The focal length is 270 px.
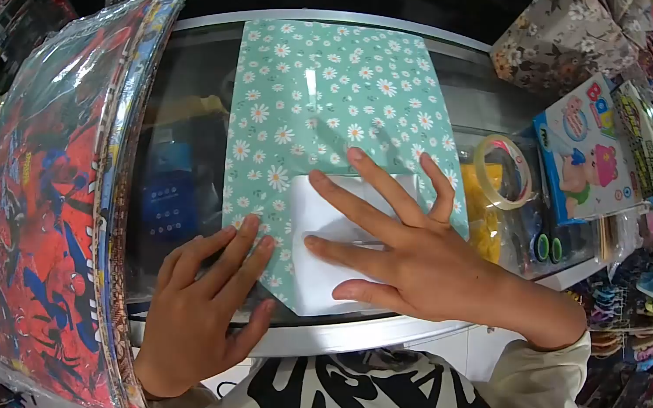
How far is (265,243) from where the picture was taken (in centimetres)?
20.8

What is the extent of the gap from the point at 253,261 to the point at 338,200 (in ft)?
0.26

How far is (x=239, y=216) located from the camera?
0.699ft

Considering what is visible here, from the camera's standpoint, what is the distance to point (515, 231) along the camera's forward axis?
1.416ft

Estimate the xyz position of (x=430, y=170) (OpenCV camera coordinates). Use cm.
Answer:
(7.6, -2.4, 18.6)

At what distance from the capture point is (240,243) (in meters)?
0.20

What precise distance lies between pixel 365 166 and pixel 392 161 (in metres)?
0.07

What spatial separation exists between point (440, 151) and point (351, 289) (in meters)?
0.17

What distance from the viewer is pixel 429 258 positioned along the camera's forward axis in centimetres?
16.8

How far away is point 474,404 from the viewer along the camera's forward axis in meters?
0.17

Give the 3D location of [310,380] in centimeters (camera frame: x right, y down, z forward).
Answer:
(-1.2, 15.9, 20.5)

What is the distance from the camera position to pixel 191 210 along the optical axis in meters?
0.33

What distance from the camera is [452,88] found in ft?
2.61

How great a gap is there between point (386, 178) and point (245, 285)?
0.420ft

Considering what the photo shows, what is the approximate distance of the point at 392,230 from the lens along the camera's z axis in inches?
6.92

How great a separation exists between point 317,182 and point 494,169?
422 mm

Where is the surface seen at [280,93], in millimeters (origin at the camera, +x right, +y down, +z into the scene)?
(-42, -107, 241)
